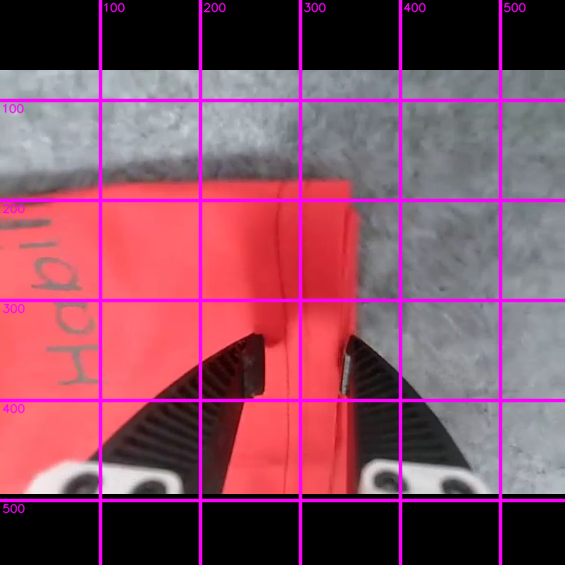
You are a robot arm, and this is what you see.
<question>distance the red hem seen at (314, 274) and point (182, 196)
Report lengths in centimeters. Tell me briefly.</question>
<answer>About 4.2 cm, straight-line.</answer>
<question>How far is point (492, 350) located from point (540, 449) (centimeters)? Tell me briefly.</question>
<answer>5.7 cm or so.</answer>
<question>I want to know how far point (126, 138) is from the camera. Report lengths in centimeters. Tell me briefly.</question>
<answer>Looks like 11.0 cm.</answer>
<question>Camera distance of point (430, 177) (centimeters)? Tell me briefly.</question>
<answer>11.2 cm.</answer>
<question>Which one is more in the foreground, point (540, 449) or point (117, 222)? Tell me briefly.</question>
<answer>That's point (117, 222).</answer>
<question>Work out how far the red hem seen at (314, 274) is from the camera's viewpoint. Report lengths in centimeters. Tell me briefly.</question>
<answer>Roughly 11.5 cm.</answer>
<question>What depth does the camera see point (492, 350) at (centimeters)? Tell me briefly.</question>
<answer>Roughly 13.8 cm.</answer>
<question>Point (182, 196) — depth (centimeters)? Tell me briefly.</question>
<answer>10.8 cm from the camera.</answer>
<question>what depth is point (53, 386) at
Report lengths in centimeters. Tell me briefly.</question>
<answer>Approximately 13.6 cm.</answer>
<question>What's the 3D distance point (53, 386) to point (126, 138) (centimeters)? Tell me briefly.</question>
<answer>~8.7 cm</answer>
